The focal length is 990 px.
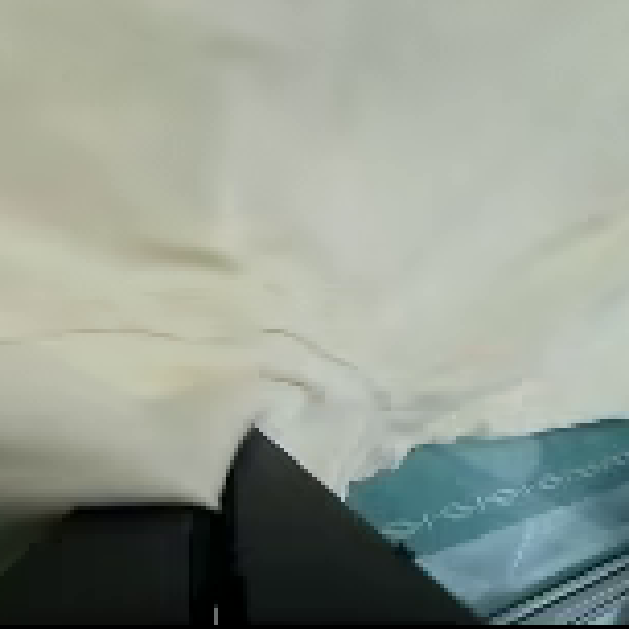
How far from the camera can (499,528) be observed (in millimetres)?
416

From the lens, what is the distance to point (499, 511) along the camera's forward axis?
0.408 m

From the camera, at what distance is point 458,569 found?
40.5 centimetres

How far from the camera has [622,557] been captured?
0.547 metres

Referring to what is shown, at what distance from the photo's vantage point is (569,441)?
1.399 ft

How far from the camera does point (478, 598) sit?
1.419 ft

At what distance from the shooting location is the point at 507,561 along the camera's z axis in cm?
43.7

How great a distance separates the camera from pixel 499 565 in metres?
0.432
